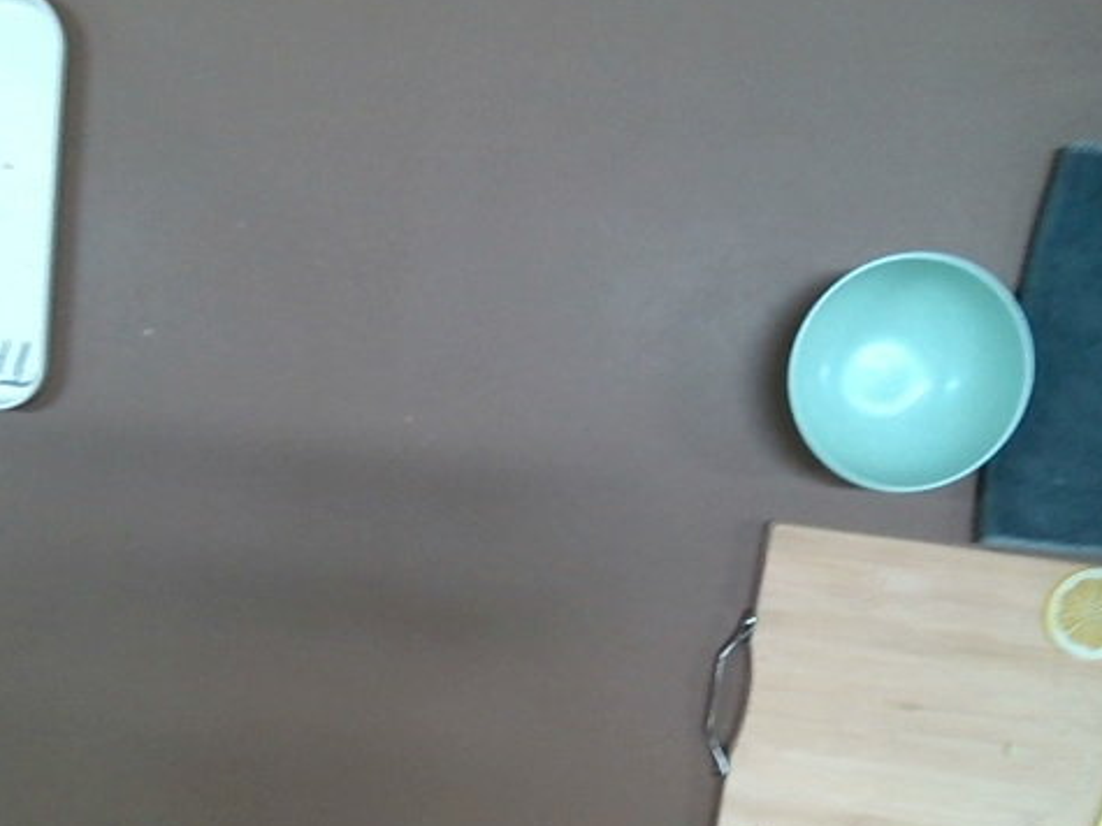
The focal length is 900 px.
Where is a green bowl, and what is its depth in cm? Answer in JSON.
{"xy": [915, 356], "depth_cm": 54.3}
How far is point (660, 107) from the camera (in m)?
0.54
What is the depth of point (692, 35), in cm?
53.3
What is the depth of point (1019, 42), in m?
0.52
